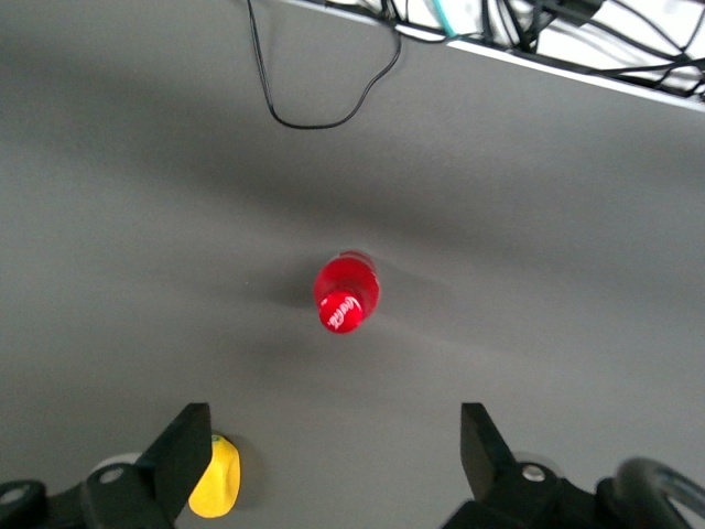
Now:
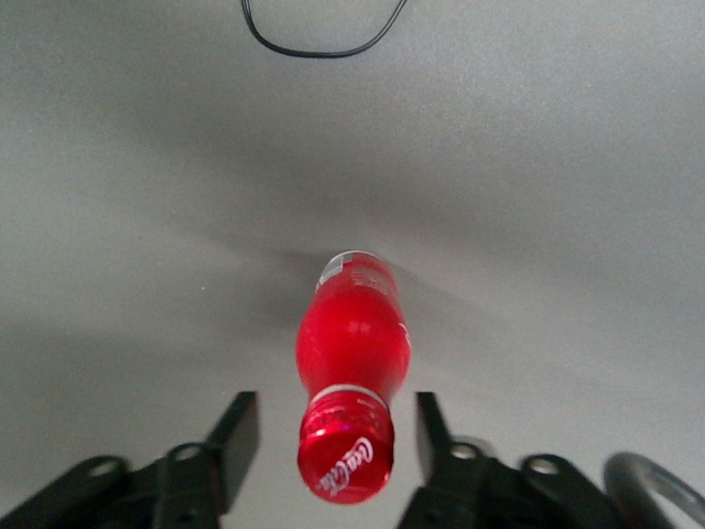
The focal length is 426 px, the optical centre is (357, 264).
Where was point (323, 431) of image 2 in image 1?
[326, 299]
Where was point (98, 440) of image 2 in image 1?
[173, 401]
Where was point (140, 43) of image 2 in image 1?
[203, 128]
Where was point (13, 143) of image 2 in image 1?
[122, 196]
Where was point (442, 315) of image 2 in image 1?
[411, 291]
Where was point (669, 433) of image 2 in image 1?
[584, 367]
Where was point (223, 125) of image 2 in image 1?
[257, 174]
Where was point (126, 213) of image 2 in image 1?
[194, 235]
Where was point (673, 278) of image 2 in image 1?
[566, 253]
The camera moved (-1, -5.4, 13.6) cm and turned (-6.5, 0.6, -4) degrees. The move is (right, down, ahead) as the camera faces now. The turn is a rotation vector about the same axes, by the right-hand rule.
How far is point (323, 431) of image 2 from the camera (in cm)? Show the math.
Same point in image 1: (326, 299)
Lens distortion: small
Corrected for the turn = (326, 299) rotated by (6.5, -0.6, 4) degrees = (321, 248)
Disparity in y = 248 - 431 = -183 px
Pixels from centre = 248 - 264 = -16 px
Depth = (focal length × move down - pixels from centre × move ahead) / disparity = (426 × (-5.4) - (-16) × 13.6) / (-183) = (-2300.4 - (-217.6)) / (-183) = -2082.8 / (-183) = 11.4 cm
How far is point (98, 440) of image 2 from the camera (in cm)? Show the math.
Same point in image 1: (173, 401)
Lens distortion: small
Corrected for the turn = (173, 401) rotated by (6.5, -0.6, 4) degrees = (166, 337)
Disparity in y = 337 - 440 = -103 px
Pixels from centre = 337 - 264 = 73 px
Depth = (focal length × move down - pixels from centre × move ahead) / disparity = (426 × (-5.4) - 73 × 13.6) / (-103) = (-2300.4 - 992.8) / (-103) = -3293.2 / (-103) = 32.0 cm
